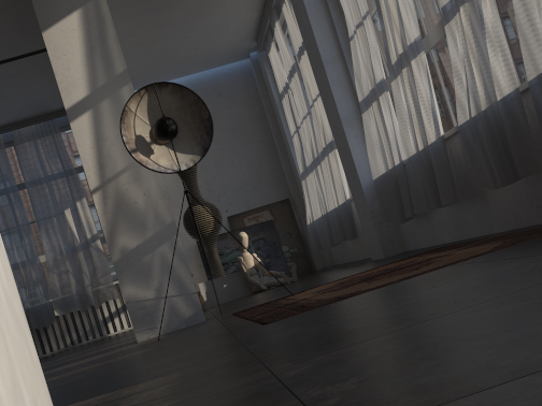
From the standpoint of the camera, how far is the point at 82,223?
16402mm

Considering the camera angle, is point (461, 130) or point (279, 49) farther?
point (279, 49)

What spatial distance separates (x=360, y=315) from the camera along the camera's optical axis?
325 centimetres

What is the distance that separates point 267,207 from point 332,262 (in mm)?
1732

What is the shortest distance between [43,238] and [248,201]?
3.59 metres

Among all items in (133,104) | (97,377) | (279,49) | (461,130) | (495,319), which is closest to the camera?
(495,319)

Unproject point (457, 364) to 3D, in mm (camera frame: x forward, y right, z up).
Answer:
(1538, 305, -264)

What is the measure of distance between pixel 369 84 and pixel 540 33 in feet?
13.7

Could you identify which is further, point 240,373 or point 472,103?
point 472,103

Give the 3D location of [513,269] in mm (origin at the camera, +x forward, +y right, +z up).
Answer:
(3158, 813, -221)

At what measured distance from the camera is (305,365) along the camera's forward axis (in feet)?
7.30

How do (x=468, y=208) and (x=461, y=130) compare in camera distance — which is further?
(x=468, y=208)

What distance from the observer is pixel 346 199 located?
1227 centimetres

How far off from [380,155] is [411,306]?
6.58m

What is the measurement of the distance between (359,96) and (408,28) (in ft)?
7.29

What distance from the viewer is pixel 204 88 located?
674 inches

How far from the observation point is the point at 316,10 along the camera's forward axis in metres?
10.4

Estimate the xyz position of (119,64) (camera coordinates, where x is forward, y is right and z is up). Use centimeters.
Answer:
(805, -126, 115)

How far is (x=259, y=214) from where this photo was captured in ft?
55.7

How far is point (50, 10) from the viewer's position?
8047 mm

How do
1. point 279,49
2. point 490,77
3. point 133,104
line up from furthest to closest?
point 279,49 > point 133,104 > point 490,77

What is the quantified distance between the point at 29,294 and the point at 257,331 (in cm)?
1251

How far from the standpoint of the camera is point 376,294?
4115mm
